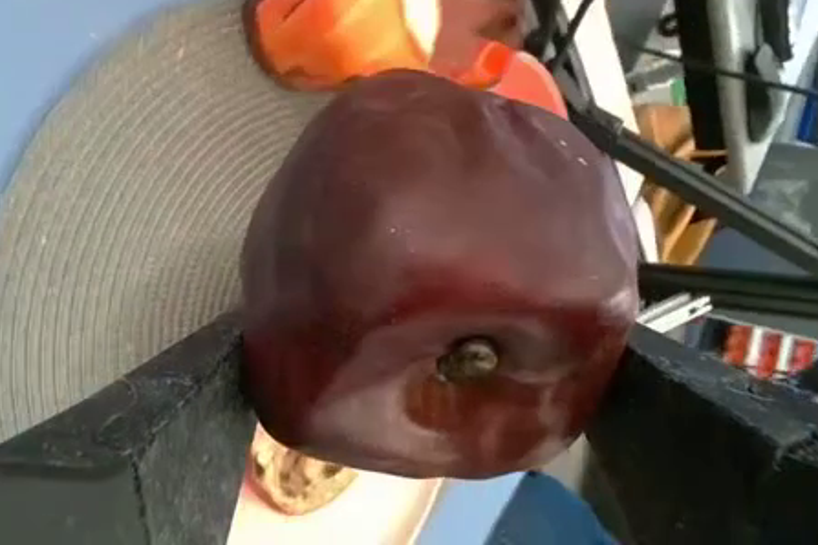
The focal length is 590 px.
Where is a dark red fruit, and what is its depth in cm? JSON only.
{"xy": [441, 249], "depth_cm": 7.2}
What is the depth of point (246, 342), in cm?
8.6
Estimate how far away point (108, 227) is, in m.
0.255
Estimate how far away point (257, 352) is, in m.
0.084
